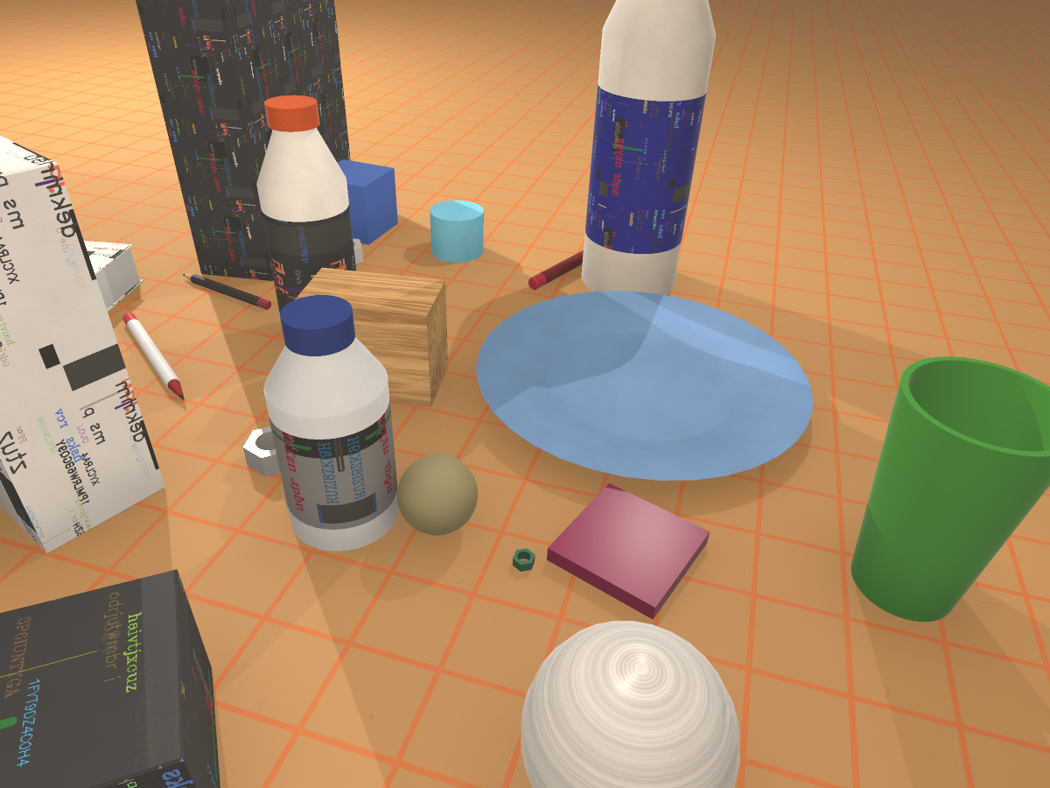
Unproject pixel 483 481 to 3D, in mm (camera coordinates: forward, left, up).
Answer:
(410, 23, -48)

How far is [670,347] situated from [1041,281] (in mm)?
363

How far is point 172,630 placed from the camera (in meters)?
0.253

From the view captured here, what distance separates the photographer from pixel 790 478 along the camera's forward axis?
0.421 metres

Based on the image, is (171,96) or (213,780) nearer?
(213,780)

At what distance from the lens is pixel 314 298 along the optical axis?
32.8 centimetres

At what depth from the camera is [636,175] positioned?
52.6cm

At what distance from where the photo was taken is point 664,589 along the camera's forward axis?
342mm

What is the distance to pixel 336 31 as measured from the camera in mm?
658

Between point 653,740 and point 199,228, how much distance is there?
1.663ft

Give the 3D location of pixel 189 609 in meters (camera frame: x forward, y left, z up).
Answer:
(0.284, 0.127, -0.082)

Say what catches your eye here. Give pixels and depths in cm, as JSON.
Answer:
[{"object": "bottle", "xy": [302, 199], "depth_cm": 44.7}, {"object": "cup", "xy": [950, 482], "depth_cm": 29.1}]

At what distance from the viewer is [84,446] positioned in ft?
1.152

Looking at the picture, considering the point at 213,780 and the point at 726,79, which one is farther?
the point at 726,79

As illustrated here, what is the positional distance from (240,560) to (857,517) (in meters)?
0.316

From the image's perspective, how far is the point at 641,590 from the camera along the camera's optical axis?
342 mm

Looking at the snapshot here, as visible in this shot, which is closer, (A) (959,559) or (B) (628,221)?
(A) (959,559)

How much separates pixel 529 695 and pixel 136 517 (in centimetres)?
23.9
